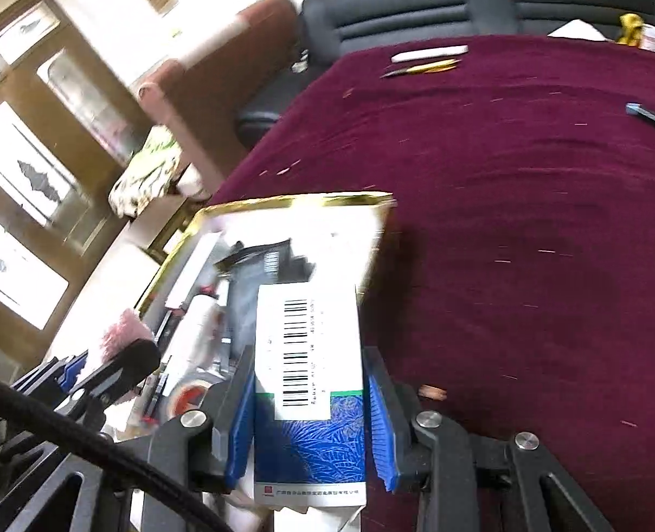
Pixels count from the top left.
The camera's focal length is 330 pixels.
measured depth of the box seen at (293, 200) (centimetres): 29
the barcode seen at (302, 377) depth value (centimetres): 10
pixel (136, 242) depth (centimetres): 116
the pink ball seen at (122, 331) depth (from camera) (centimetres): 13
